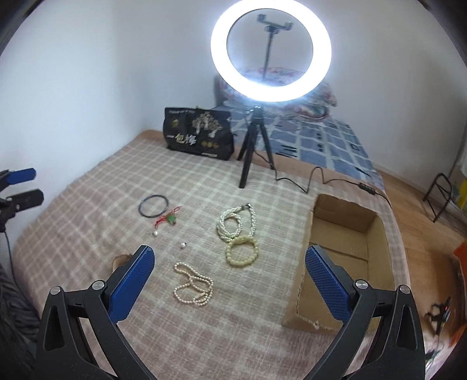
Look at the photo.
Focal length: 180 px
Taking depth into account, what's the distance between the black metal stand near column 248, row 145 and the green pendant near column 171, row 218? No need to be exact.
25 cm
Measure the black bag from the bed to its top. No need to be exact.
13 cm
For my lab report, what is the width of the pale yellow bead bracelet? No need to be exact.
6 cm
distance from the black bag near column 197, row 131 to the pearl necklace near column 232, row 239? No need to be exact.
35 cm
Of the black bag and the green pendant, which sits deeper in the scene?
the black bag
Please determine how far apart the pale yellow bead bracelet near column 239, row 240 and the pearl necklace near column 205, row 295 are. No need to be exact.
12 cm
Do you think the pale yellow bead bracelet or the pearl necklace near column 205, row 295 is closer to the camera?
the pearl necklace
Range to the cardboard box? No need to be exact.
32 cm
